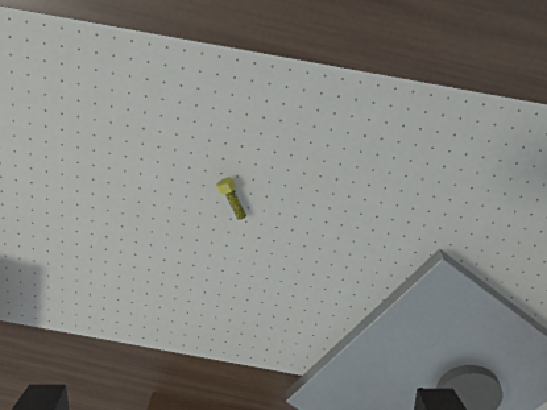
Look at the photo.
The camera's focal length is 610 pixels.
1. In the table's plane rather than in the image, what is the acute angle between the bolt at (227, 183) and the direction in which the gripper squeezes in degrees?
65 degrees
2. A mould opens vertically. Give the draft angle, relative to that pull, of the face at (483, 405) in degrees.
90 degrees
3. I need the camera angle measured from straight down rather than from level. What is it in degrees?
26 degrees
